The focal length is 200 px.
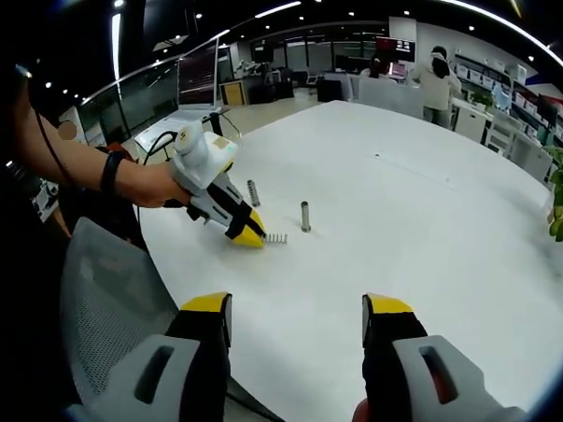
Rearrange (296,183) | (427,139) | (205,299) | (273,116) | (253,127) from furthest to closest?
1. (273,116)
2. (253,127)
3. (427,139)
4. (296,183)
5. (205,299)

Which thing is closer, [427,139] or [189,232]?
[189,232]

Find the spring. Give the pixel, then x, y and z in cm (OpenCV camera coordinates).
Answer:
(274, 238), at (-1.1, 4.6, 33.0)

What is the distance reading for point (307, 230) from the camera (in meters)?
0.33

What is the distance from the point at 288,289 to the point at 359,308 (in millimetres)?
101

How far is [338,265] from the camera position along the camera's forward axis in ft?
0.90

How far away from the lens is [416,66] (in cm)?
142.7

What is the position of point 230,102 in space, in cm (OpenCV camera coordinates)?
(-141.3, -291.1, 461.2)

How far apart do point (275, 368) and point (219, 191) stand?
25.4cm

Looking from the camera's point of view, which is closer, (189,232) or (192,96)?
(189,232)

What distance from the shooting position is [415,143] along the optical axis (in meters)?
0.55

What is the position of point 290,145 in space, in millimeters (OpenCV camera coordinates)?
(28, -208, 600)

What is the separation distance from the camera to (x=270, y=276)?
0.914 ft

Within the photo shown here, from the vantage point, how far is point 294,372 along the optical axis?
6.80 inches

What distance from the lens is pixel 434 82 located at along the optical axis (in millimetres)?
1349

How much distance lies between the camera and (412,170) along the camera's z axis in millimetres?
430

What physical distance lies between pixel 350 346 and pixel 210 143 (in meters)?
0.29

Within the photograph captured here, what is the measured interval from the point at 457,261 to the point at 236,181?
0.51 m

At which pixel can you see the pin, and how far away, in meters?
(306, 217), 0.313 meters
